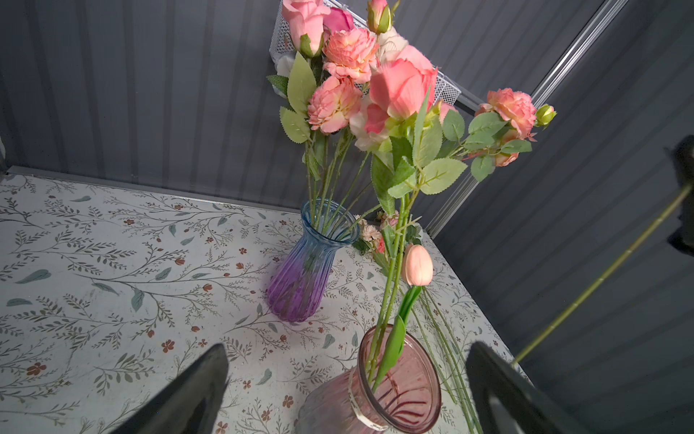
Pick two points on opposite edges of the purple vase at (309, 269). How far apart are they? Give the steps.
True size ≈ 22.5 cm
Opposite edges: (288, 321), (337, 203)
Size in pixels = √((337 − 288)² + (321 − 203)²) = 128 px
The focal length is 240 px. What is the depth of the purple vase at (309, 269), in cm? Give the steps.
Depth = focal length × true size / size in pixels = 240 × 22.5 / 128 = 42.2 cm
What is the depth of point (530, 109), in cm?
32.9
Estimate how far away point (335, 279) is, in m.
0.61
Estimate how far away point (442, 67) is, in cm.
61.8
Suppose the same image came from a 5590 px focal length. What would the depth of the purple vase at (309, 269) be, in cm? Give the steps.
Depth = focal length × true size / size in pixels = 5590 × 22.5 / 128 = 982.6 cm
